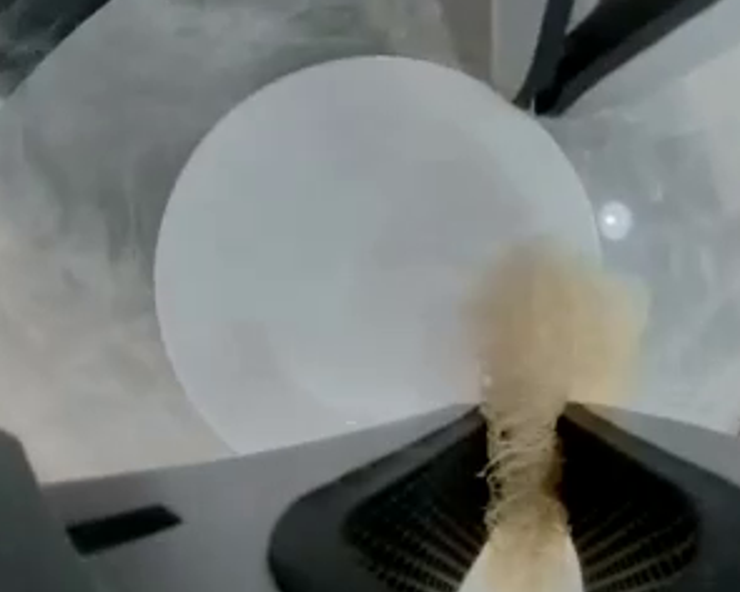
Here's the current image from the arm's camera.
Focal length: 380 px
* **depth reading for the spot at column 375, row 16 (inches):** 4.7
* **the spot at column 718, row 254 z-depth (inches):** 5.3
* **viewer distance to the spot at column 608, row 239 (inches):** 5.3
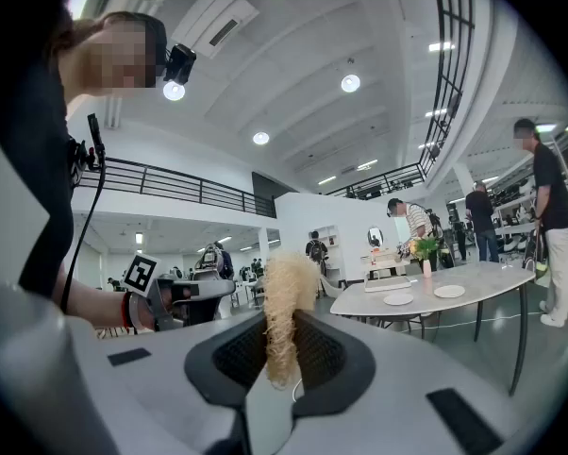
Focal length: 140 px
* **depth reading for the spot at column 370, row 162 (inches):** 214.9
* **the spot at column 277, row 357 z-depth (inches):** 3.2
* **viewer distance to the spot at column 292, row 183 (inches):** 244.9
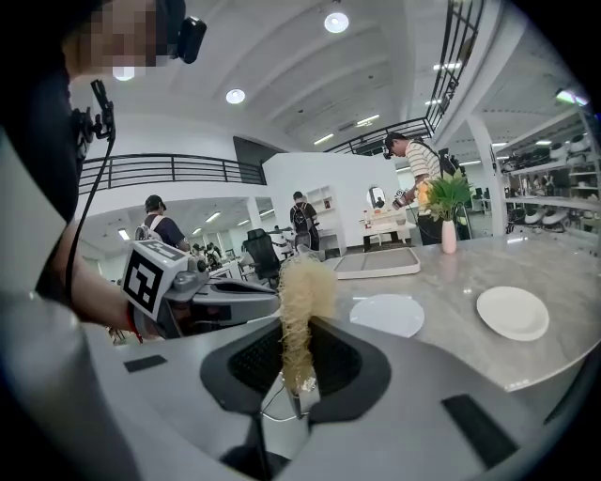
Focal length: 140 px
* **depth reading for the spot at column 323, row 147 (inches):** 204.5
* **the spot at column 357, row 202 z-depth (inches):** 134.5
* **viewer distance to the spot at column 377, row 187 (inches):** 126.1
